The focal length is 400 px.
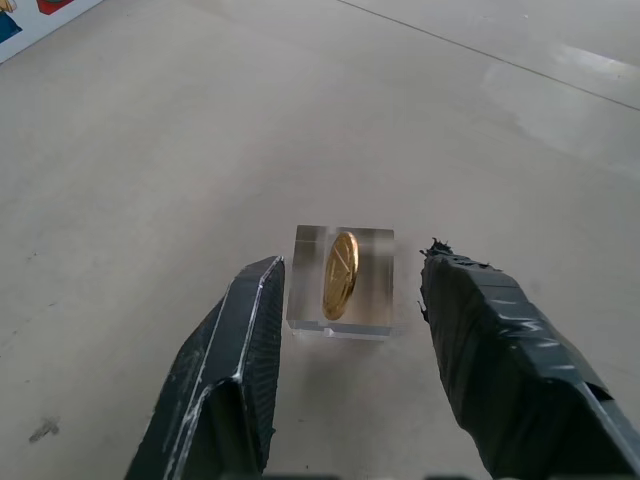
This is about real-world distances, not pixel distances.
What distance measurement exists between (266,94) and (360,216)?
3.19 inches

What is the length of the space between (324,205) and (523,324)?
9.6 cm

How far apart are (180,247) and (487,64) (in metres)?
0.170

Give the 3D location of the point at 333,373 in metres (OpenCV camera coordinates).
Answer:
(0.006, 0.044, 0.118)

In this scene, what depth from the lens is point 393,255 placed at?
12.9cm

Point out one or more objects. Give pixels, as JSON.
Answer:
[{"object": "small clear block", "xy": [372, 299]}]

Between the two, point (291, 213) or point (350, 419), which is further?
point (291, 213)

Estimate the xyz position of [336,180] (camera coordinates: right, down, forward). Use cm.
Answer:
(0.9, -2.0, 15.8)

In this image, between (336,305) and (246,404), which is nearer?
(246,404)

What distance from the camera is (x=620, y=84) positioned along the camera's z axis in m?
0.185

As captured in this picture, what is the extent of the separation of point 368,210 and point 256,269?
7.0 cm

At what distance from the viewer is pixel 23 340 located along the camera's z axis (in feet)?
0.426

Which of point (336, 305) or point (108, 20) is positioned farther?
point (108, 20)

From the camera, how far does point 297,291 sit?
126mm

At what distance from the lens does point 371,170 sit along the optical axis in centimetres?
16.0

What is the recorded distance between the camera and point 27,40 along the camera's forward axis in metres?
0.199

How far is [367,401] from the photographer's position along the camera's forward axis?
0.111 meters

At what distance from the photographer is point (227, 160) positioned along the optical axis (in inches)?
6.51
